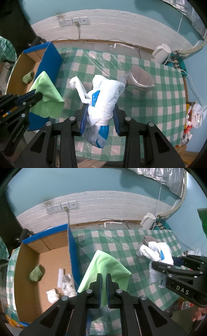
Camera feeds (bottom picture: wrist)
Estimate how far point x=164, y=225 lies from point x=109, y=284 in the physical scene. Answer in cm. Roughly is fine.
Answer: Somewhere around 131 cm.
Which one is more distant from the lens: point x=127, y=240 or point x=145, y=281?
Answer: Point x=127, y=240 is further away.
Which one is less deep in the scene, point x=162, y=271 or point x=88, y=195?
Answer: Should be point x=162, y=271.
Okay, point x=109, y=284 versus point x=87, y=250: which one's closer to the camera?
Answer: Point x=109, y=284 is in front.
